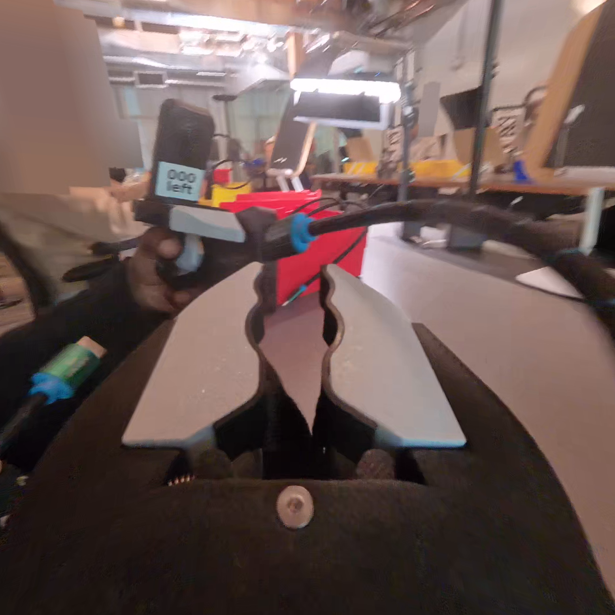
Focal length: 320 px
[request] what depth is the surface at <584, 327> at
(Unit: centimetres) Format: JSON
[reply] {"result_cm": 38.8}
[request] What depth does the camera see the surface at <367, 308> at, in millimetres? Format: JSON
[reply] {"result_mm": 101}
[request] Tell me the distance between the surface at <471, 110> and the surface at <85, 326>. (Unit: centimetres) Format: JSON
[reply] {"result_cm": 218.3}
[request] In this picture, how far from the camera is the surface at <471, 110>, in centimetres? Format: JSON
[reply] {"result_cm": 177.3}
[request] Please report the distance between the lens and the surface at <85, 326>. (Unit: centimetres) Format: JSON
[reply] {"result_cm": 29.1}
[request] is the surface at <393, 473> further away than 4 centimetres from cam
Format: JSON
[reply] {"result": true}
